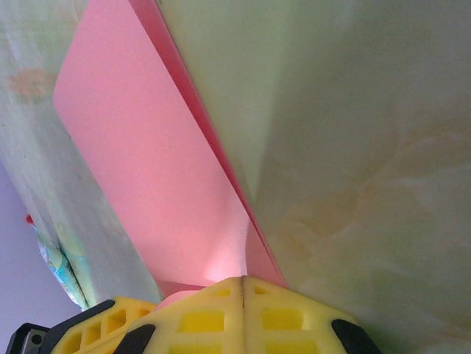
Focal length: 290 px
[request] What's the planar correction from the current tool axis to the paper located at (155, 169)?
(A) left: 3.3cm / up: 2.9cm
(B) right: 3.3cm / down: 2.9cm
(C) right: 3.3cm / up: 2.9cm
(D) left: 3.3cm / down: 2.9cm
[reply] A
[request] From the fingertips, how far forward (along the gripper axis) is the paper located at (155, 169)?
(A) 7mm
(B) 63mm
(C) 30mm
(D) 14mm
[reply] C
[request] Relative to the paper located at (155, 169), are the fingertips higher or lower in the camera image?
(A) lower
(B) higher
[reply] A
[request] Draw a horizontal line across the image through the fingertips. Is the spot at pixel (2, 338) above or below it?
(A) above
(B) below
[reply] B
